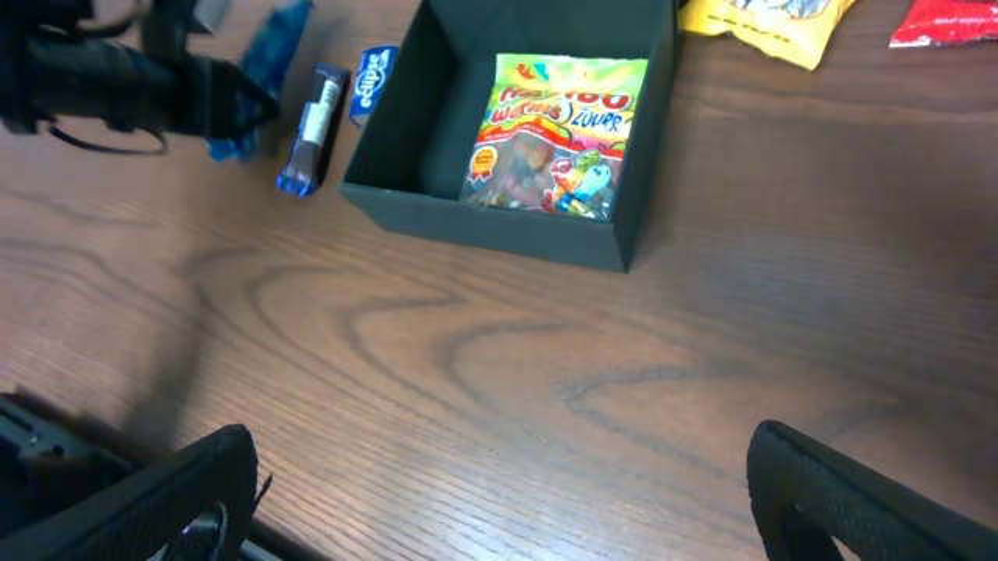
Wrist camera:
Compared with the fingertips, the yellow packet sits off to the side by 202 millimeters to the right.
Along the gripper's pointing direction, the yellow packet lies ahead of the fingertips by 324 millimeters.
